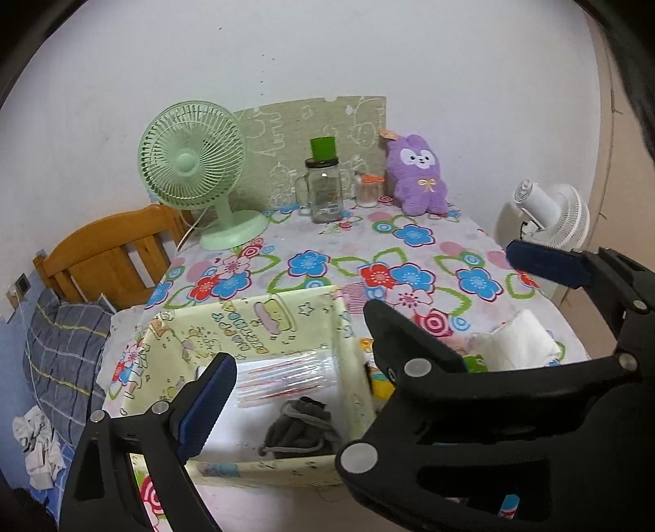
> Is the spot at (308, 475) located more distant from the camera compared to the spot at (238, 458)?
No.
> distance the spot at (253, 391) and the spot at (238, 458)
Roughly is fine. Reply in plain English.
About 0.08 m, straight-line.
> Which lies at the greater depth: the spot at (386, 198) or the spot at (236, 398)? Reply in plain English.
Probably the spot at (386, 198).
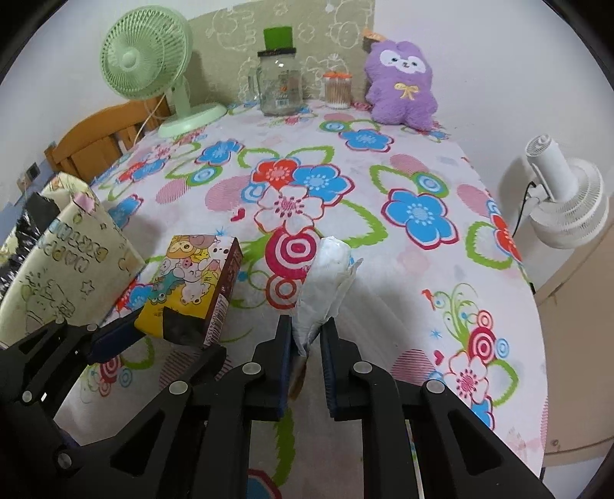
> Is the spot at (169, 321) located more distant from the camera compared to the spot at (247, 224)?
No.
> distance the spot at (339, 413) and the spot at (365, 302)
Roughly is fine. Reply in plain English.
About 0.10 m, straight-line.
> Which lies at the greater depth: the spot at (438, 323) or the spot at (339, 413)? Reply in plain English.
Probably the spot at (438, 323).
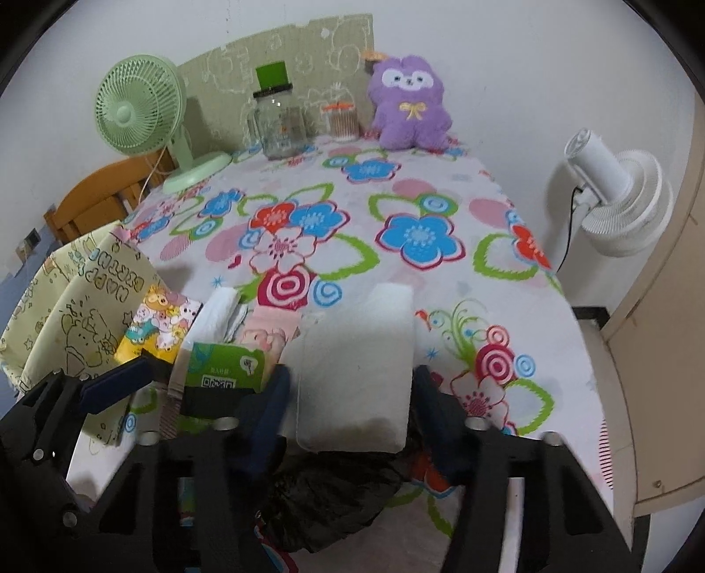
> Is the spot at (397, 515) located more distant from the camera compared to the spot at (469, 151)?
No.
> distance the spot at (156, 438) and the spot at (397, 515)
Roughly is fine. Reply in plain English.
About 0.11 m, straight-line.
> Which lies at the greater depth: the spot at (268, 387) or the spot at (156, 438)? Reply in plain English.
Probably the spot at (268, 387).
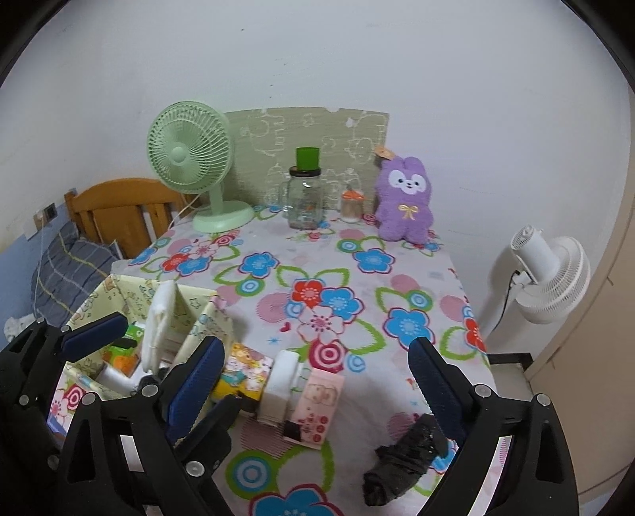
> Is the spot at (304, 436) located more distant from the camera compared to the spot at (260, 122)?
No.
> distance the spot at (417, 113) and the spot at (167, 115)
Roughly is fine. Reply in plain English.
About 0.57 m, straight-line.
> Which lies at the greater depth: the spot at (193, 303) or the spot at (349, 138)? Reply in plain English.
Probably the spot at (349, 138).
